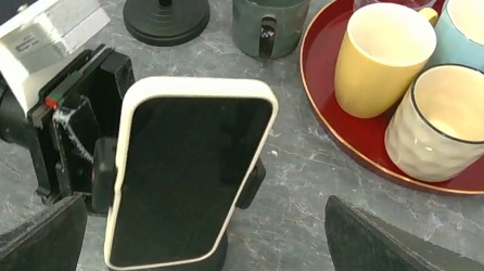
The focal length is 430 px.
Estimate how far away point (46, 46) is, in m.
0.213
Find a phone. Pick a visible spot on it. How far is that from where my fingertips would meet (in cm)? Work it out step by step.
Where the fingertips would meet: pixel (204, 206), depth ≈ 14.9 cm
Phone: pixel (185, 170), depth ≈ 23.1 cm
Forward = object depth - fingertip depth = 23.1 - 14.9 = 8.2 cm
Right of the fingertips ≈ -1.1 cm
Down from the fingertips ≈ -0.8 cm
Total distance = sqrt(forward^2 + right^2 + down^2) = sqrt(8.2^2 + (-1.1)^2 + (-0.8)^2) = 8.3 cm
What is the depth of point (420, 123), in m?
0.367
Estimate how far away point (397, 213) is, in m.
0.415
